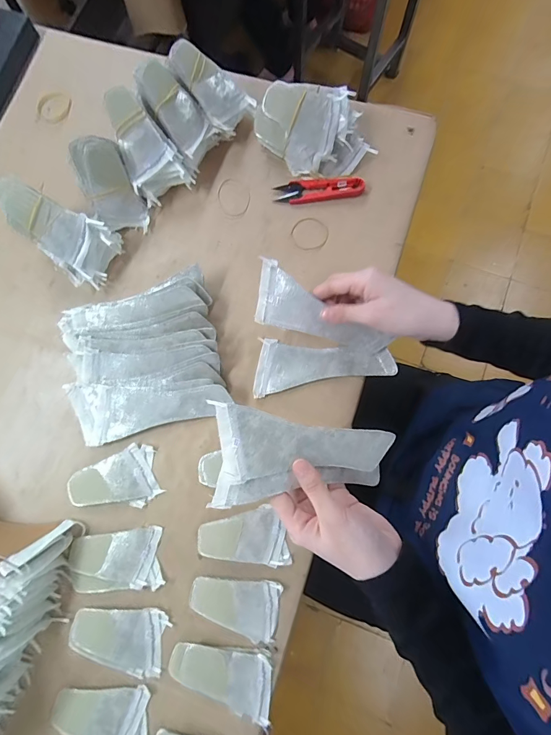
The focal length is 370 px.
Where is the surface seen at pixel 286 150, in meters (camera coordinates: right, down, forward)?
(0.014, -0.277, 0.467)

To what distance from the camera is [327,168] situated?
0.470 m

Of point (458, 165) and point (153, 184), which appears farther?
point (458, 165)

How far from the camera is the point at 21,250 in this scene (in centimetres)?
47.8

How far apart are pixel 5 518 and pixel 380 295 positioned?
46.9cm

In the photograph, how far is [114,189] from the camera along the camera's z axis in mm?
438

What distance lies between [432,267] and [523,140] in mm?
560

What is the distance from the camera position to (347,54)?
4.130ft

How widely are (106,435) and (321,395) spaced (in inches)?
9.89

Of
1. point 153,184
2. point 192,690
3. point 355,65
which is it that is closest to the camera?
point 192,690

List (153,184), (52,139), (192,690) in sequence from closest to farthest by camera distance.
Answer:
1. (192,690)
2. (153,184)
3. (52,139)

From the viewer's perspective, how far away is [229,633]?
1.252 feet

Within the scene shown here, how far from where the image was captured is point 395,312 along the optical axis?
350 mm

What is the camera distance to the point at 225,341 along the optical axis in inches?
17.69

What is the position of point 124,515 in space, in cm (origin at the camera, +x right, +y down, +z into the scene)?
(-16.7, 16.4, 40.6)

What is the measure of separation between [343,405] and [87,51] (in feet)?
2.036

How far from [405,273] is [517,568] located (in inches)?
43.22

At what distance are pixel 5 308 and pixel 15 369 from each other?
0.083m

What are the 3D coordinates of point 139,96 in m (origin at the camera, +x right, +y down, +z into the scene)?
(-0.162, -0.322, 0.436)

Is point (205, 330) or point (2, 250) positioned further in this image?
point (2, 250)

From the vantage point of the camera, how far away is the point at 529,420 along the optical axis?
28.8 centimetres

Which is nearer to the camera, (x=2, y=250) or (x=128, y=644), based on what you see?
(x=128, y=644)

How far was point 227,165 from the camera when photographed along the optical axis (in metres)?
0.489
